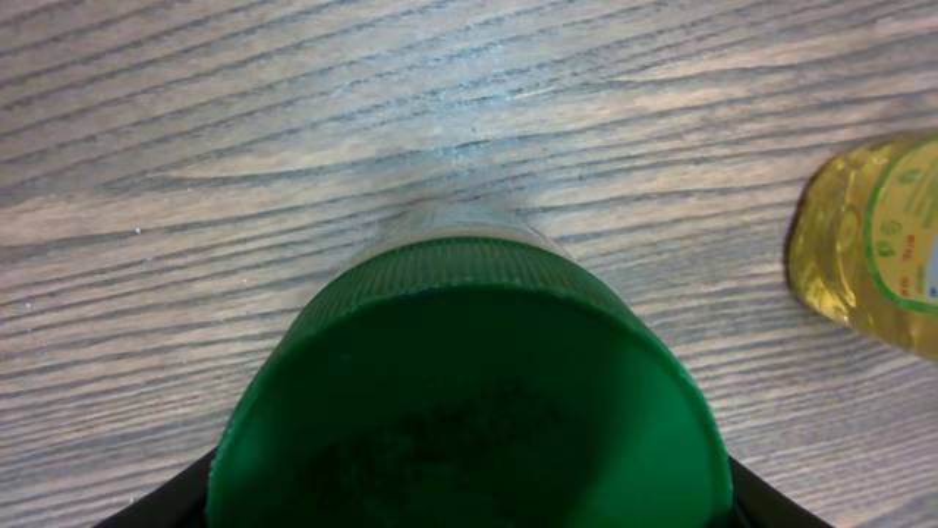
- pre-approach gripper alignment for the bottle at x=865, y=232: 0.11 m right / 0.02 m up
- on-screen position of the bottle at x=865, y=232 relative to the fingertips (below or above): above
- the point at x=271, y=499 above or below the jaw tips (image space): below
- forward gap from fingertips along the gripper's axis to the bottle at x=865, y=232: 0.05 m
